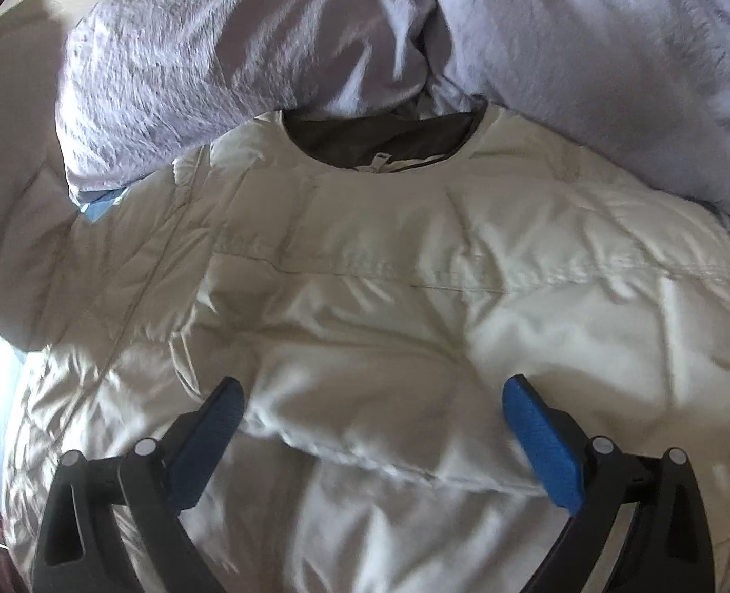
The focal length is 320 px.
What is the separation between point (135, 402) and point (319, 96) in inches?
11.80

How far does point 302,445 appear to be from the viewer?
11.5 cm

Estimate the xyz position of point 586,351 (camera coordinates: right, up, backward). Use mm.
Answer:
(92, -23, -107)

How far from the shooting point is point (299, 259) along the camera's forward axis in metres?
0.17

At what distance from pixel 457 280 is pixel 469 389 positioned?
0.06m

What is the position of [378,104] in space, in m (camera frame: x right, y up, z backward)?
(0.012, 0.186, -0.266)

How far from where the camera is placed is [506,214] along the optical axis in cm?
17.1

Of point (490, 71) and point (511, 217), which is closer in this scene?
point (511, 217)

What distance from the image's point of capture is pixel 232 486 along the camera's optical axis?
0.338 ft

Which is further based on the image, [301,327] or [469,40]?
[469,40]

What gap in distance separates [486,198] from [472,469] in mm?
154

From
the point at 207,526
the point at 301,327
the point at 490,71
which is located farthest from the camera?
the point at 490,71

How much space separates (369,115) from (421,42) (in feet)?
0.32

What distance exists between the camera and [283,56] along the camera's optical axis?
0.23 meters

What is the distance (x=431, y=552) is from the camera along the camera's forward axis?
3.07 inches

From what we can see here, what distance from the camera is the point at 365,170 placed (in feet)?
0.77

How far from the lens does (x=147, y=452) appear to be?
6.2cm
